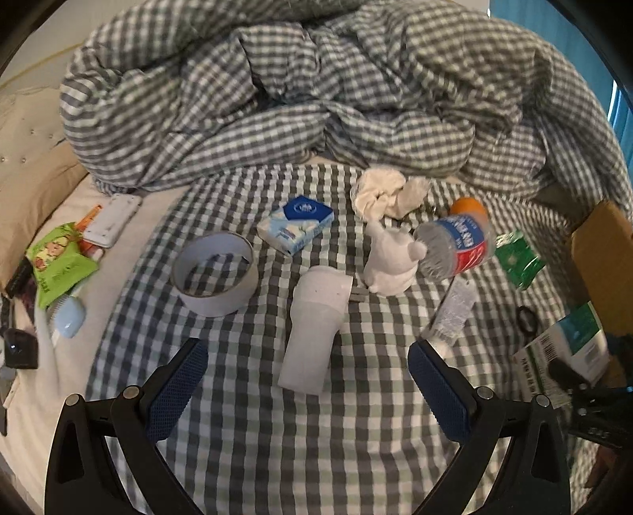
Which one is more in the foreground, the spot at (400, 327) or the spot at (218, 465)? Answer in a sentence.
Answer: The spot at (218, 465) sits closer.
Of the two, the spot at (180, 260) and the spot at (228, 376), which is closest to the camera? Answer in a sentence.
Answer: The nearer one is the spot at (228, 376).
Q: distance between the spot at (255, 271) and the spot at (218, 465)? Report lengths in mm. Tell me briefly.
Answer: Around 169 millimetres, point to point.
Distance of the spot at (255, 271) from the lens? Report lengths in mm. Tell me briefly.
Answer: 218 millimetres.
